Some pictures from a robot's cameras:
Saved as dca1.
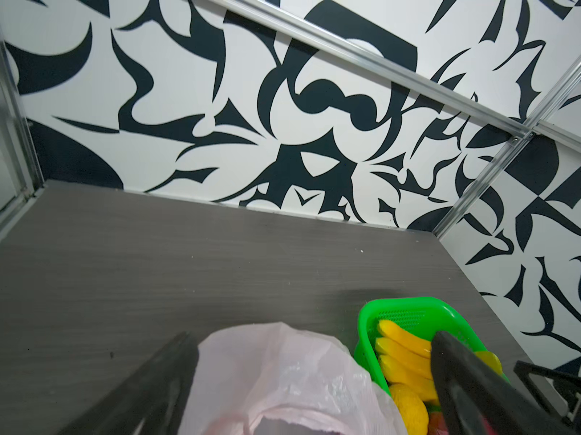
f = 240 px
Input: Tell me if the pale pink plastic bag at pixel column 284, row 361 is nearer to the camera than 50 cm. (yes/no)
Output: yes
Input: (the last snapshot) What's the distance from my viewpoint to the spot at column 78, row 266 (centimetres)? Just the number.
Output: 43.4
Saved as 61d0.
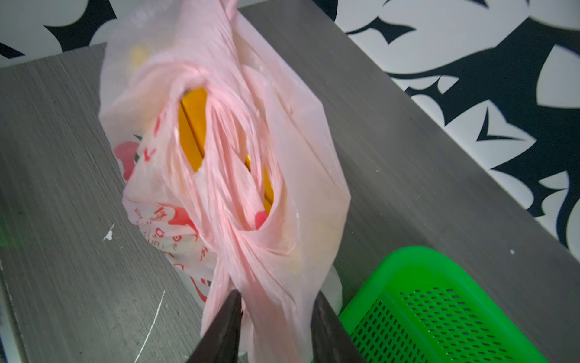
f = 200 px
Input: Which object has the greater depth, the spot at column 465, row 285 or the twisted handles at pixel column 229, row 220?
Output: spot at column 465, row 285
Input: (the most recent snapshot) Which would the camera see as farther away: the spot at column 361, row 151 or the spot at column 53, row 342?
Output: spot at column 361, row 151
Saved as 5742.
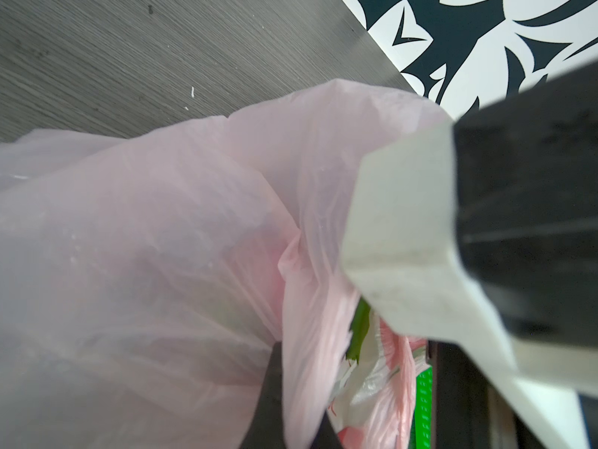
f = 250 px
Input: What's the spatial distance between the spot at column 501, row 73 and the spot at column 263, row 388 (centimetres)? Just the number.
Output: 77.4
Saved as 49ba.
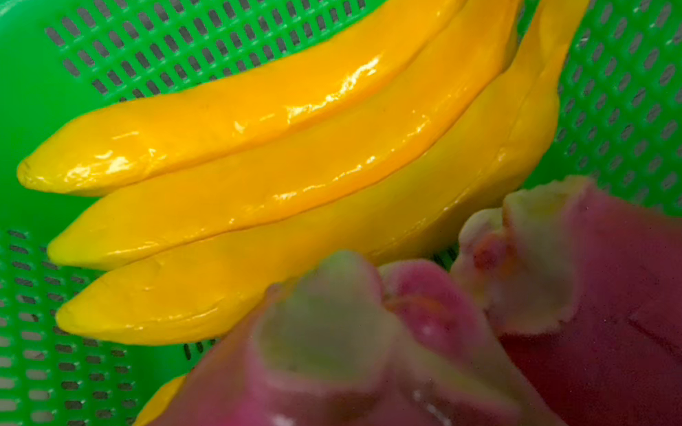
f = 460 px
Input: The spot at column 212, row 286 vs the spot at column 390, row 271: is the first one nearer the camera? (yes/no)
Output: no
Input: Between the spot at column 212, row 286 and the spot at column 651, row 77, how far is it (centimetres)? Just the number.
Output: 15.9
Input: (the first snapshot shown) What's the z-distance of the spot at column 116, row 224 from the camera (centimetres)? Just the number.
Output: 51.0
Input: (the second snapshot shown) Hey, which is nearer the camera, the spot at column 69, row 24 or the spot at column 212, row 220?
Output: spot at column 212, row 220
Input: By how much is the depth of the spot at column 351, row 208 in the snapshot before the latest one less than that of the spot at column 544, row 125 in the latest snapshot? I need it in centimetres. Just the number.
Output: 10.1
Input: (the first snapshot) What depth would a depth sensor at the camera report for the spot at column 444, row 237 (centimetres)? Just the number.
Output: 92.8
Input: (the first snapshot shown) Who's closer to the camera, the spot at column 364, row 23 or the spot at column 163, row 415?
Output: spot at column 163, row 415
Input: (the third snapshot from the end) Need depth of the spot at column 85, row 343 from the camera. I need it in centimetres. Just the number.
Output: 21.5
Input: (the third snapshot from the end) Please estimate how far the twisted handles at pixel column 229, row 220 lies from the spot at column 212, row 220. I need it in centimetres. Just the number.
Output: 1.0
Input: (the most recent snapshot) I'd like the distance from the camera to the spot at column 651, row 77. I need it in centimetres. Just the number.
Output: 14.6
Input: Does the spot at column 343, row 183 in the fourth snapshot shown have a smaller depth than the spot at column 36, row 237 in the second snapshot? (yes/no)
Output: yes
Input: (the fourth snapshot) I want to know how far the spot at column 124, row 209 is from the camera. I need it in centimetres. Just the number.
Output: 17.8
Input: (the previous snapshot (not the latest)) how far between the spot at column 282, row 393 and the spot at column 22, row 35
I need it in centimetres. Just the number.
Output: 23.7
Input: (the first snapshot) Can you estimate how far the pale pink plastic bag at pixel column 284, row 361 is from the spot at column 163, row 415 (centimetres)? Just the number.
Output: 19.4
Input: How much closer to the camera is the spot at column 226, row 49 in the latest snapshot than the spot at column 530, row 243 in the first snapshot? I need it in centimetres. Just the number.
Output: 43.3
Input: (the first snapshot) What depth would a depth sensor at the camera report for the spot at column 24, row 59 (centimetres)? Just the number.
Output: 43.5
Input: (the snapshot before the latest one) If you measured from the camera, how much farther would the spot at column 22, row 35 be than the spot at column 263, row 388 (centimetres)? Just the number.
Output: 7.0
